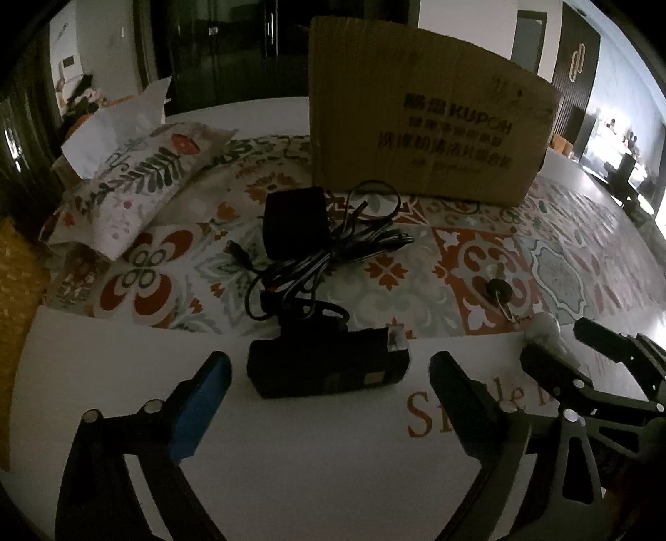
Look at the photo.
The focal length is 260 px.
What is the distance between the camera and the surface at x=411, y=369 in inches? No need to be exact. Write numbers in words. -> Five inches.
Where along the depth axis is the surface at x=478, y=325, counting from the camera in inches? No need to be exact. Write numbers in words. -> Six inches.
Tell me how far into the scene the surface at x=418, y=187 sits, measured from the camera. (in inches) No need to be exact. Write numbers in words. -> Eight inches.
Distance, the surface at x=161, y=109 to the surface at x=406, y=98 in inches? No need to be exact. Write numbers in words. -> Ten inches.
What's the camera depth reading for the surface at x=517, y=256 in inches? No need to be exact. Write numbers in words. -> Seven inches.
Say the depth of the surface at x=161, y=109. (in inches) No need to be exact. Write numbers in words. -> Seven inches.
depth from camera for the surface at x=297, y=295
(in inches) No need to be exact. Write numbers in words. -> Five inches.
What's the camera's distance to the surface at x=406, y=98 in inches? No need to be exact. Write numbers in words. -> Six inches.
